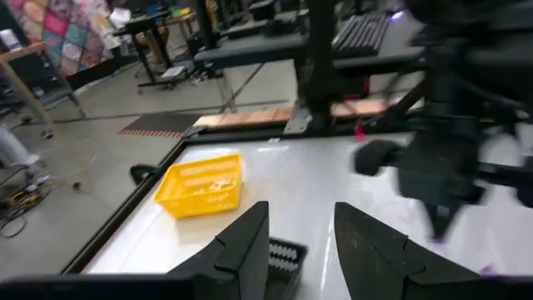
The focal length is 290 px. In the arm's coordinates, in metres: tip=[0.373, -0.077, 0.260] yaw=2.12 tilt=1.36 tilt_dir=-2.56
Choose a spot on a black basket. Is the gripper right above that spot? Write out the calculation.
Black basket: pixel (288, 252)
Going straight down, the gripper lands: below the image
Gap right in the image ≈ -0.032 m
Gap up in the image ≈ 0.176 m
Image right, in the arm's axes = (cos(yaw), sin(yaw)) = (cos(2.12), sin(2.12)) = (-0.522, 0.853)
Image up, in the arm's axes = (-sin(yaw), cos(yaw)) = (-0.853, -0.522)
Move = gap right × image right + gap up × image up = -0.032 × (-0.522, 0.853) + 0.176 × (-0.853, -0.522) = (-0.133, -0.119) m
New position = tip + move = (0.373, -0.077) + (-0.133, -0.119) = (0.240, -0.196) m
Length of the move = √((-0.133)² + (-0.119)²) = 0.178 m
Lined up (within 0.02 m)? 0.178 ≥ 0.02, so no
